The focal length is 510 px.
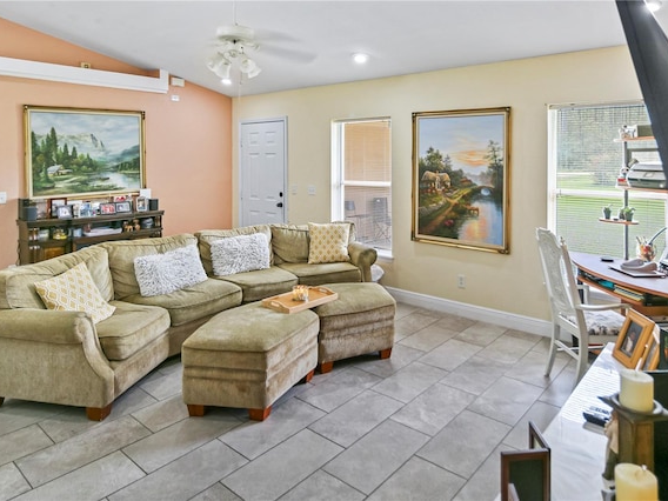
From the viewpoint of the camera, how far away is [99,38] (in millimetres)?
5389

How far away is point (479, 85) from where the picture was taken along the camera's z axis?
4786mm

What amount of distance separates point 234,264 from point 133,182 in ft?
7.81

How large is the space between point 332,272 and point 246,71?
1945mm

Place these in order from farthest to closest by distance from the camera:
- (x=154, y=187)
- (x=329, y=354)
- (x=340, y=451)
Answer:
(x=154, y=187), (x=329, y=354), (x=340, y=451)

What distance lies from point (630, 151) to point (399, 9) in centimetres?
204

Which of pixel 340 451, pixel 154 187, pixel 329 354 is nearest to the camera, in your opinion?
pixel 340 451

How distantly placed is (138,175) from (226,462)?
4.57 metres

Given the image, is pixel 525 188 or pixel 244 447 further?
pixel 525 188

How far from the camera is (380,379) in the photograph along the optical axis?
3.68 meters

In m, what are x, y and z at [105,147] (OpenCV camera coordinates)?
(-2.67, -1.20, 5.99)

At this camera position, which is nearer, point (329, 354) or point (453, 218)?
point (329, 354)

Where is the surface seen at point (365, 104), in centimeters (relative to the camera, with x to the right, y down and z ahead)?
(35, -163, 572)

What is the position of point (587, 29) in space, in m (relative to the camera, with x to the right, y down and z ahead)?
(1.84, -1.60, 3.71)

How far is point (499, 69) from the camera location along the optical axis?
464 cm

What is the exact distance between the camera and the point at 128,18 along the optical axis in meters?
4.77

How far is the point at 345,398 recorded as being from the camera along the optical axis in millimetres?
3381

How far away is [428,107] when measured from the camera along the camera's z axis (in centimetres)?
518

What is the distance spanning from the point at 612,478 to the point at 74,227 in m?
5.64

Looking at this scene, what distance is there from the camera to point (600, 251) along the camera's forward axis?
4292 mm

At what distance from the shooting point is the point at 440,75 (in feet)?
16.6

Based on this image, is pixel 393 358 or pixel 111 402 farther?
pixel 393 358

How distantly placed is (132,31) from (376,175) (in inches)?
115
